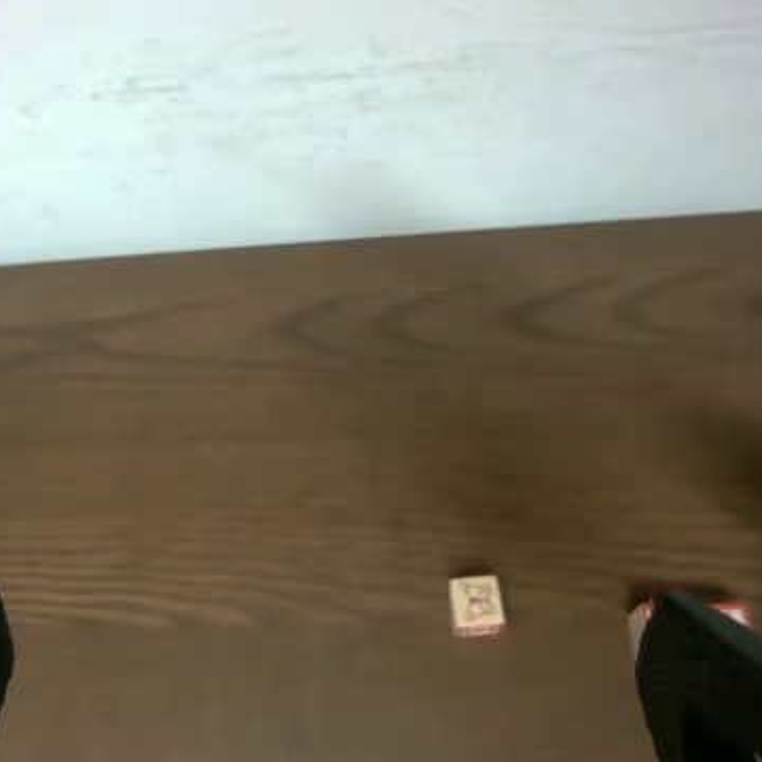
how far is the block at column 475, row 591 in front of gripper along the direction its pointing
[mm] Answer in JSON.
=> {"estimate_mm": 264}
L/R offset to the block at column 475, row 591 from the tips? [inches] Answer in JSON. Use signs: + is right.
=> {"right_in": 4}
